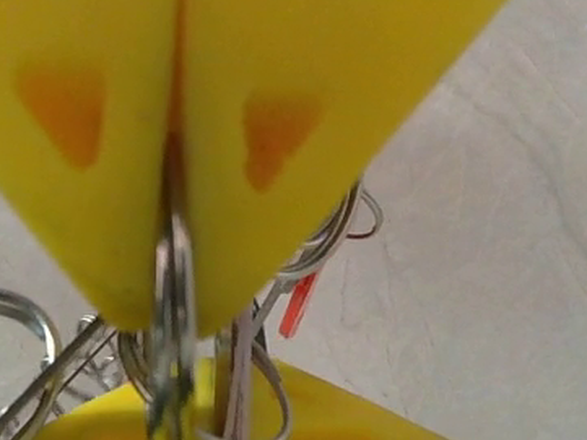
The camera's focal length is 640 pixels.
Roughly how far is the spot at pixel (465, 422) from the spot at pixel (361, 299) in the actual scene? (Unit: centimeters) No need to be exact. 7 cm or so.
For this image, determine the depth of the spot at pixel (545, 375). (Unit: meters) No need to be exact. That's 0.33 m.
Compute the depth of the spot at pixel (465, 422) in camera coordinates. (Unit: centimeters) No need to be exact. Estimated at 31 cm.
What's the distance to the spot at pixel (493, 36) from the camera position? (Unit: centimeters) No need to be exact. It's roughly 43 cm from the lens.
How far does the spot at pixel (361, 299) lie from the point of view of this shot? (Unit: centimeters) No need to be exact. It's 33 cm away.
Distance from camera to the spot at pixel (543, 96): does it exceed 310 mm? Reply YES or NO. YES
